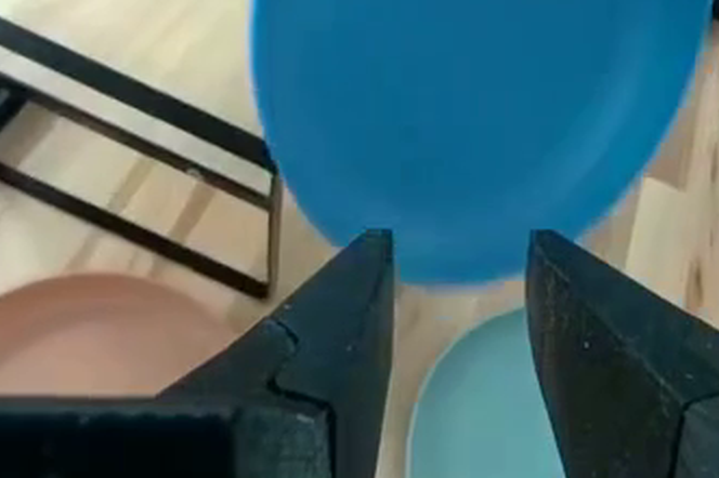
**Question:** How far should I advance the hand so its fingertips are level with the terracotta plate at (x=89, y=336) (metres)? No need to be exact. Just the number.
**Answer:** 0.23

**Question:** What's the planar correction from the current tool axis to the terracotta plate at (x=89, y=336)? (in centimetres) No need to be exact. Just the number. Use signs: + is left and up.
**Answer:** [+19, -18]

